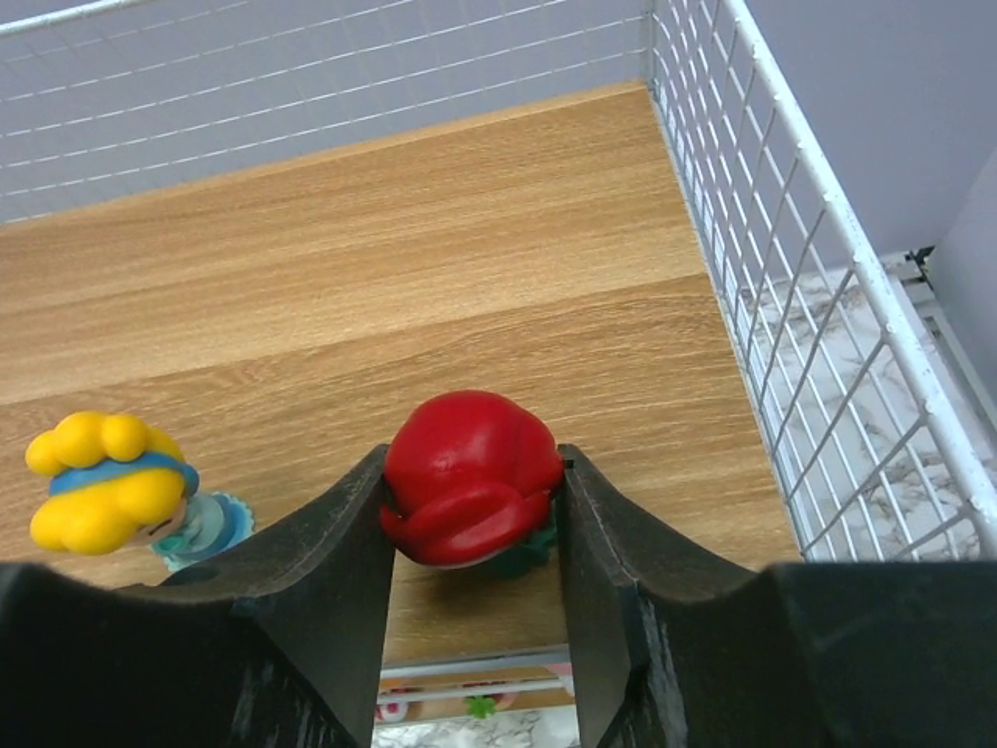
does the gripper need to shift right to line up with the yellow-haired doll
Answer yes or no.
no

